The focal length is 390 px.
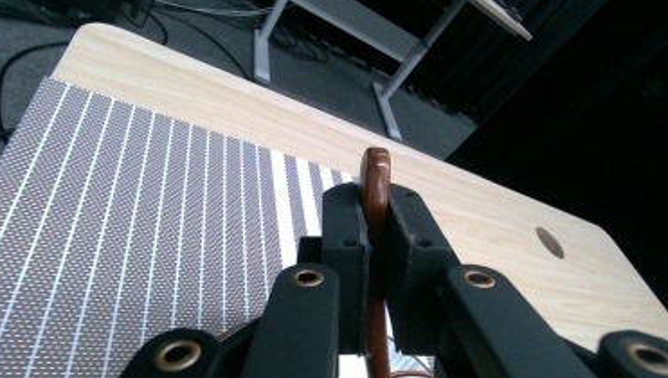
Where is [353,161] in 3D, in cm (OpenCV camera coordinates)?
(1.9, -2.6, 37.3)

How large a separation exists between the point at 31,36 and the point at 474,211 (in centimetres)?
134.8

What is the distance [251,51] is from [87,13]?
69.6 centimetres

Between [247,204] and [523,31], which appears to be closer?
[247,204]

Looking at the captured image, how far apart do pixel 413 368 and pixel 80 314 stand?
18.9 cm

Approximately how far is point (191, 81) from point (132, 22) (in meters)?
1.368

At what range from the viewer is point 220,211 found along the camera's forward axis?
0.248 metres

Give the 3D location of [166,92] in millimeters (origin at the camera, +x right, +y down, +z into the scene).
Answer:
(-125, -72, 292)

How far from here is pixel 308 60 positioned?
2.076 meters

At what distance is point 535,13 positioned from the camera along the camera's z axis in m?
2.232

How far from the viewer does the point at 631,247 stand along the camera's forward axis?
1.306 m

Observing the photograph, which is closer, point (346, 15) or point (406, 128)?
point (346, 15)

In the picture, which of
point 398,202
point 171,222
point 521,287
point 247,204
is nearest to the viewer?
point 398,202

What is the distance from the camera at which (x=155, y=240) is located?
21.2 cm

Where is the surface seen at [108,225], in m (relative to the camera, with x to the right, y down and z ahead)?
(-0.117, 0.019, 0.202)

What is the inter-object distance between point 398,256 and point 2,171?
207 mm

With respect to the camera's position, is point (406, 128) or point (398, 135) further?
point (406, 128)

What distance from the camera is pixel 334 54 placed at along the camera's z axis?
2305mm

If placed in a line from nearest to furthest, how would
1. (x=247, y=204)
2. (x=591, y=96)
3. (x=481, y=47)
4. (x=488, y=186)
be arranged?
(x=247, y=204), (x=488, y=186), (x=591, y=96), (x=481, y=47)

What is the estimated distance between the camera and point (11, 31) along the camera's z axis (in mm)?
1116

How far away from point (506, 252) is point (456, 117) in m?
2.506

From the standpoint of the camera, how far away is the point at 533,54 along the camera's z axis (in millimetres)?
2370

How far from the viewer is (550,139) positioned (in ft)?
5.331
